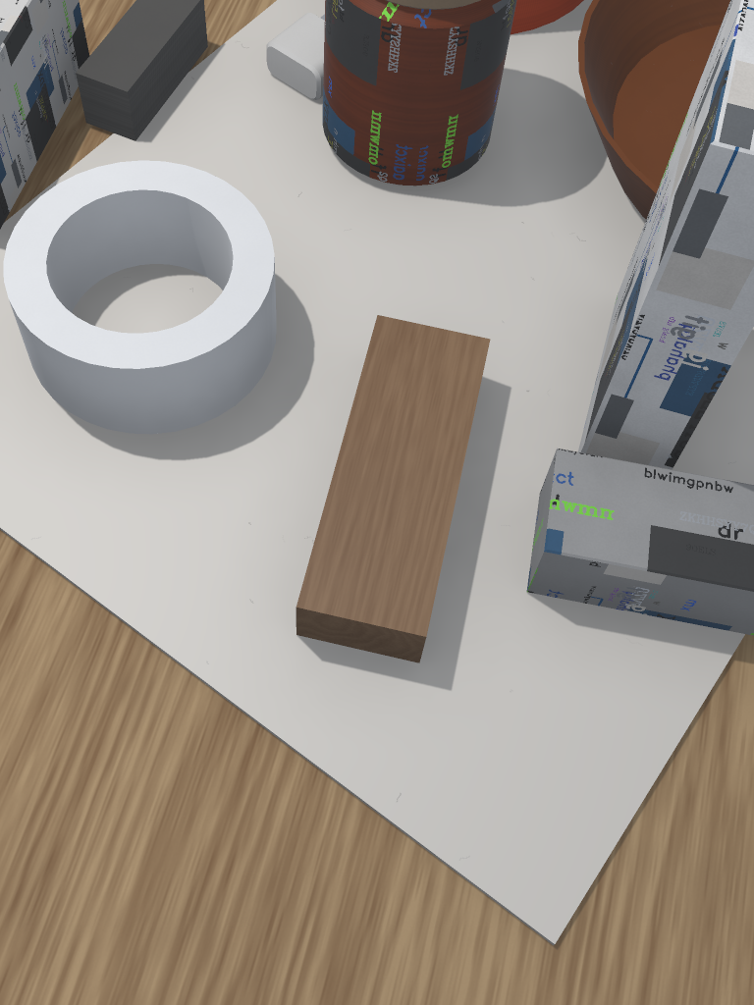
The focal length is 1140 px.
sensor-to-block at (x=393, y=491) distance (inches) ... 17.7
the spot at (x=585, y=521) depth from viewpoint (inches) ... 17.1
the spot at (x=401, y=643) depth (from camera) (inches) ... 17.0
distance between the block at (x=393, y=491) and the spot at (x=401, y=643) (inches) ... 2.4
the spot at (x=36, y=620) camera distance (inches) ... 17.6
farther one between the spot at (x=24, y=855) and the spot at (x=606, y=303) ... spot at (x=606, y=303)
